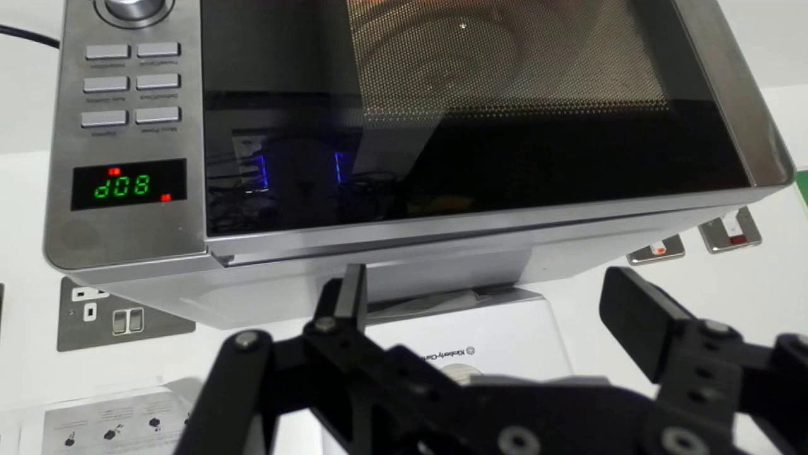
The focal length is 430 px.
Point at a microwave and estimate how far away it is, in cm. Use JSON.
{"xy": [467, 144], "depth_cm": 24.9}
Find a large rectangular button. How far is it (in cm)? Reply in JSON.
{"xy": [155, 114], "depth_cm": 23.8}
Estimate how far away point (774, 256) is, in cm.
61.2
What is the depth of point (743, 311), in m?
0.582
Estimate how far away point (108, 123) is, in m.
0.233
